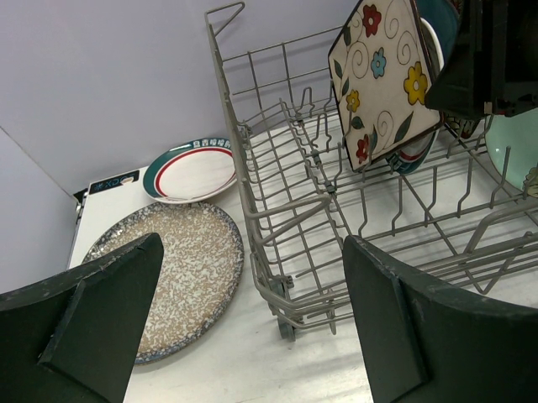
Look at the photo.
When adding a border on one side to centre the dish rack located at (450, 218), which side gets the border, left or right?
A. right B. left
A
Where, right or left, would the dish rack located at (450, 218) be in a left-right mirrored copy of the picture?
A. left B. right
A
